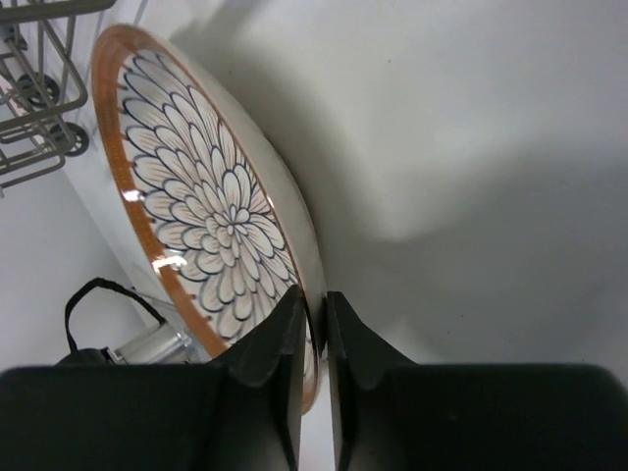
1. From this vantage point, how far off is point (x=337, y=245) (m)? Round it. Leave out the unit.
0.18
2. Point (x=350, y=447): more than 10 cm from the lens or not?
no
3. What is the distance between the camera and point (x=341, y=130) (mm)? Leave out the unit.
139
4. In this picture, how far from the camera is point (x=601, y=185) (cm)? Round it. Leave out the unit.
9
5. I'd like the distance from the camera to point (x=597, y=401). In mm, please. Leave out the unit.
32
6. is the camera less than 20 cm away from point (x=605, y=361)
yes
